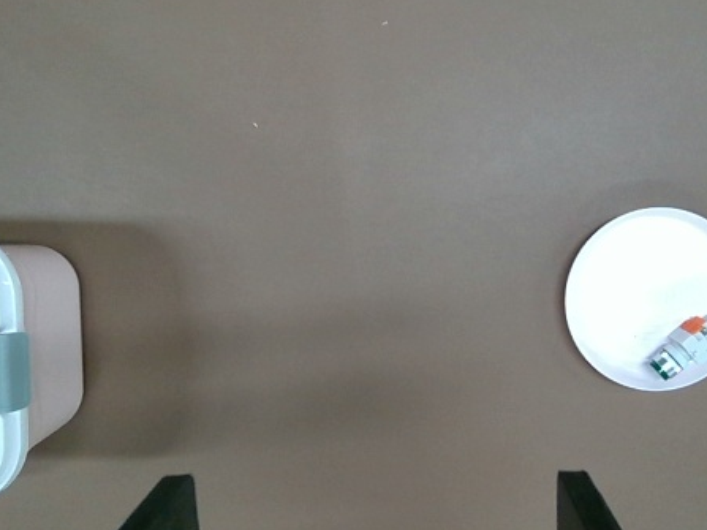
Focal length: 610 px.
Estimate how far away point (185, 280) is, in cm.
64.3
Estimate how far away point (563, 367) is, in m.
0.636
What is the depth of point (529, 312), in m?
0.633
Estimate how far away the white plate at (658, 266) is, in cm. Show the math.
Physical size ≈ 18.3 cm
Edges: (657, 208), (657, 389)
Size in pixels = 389 − 208 = 181 px
Depth = focal length × physical size ÷ size in pixels = 610 × 18.3 ÷ 181 = 61.7 cm
